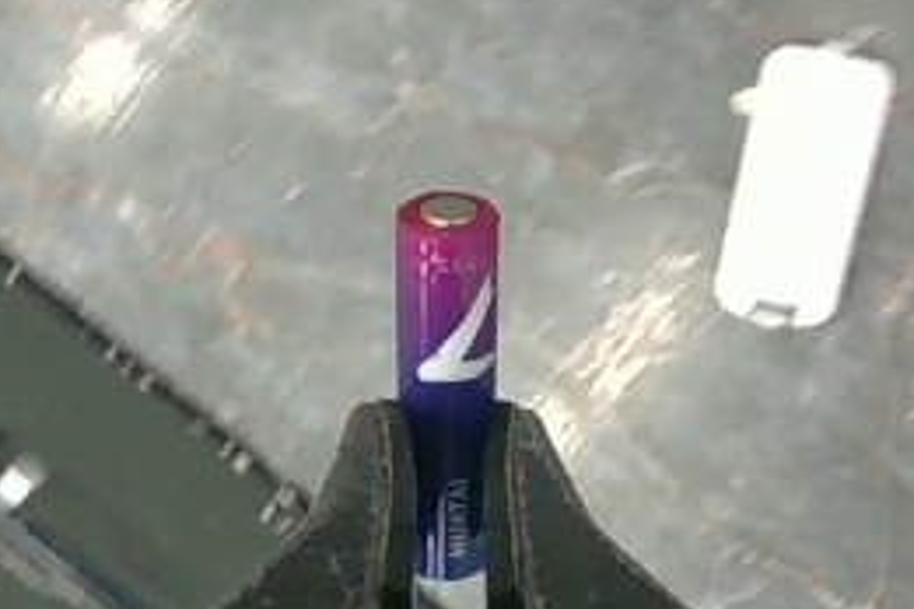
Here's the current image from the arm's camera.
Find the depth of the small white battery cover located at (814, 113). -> about 11.8 inches
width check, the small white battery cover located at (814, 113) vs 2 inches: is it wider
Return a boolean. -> false
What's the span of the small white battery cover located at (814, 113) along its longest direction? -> about 2.5 inches
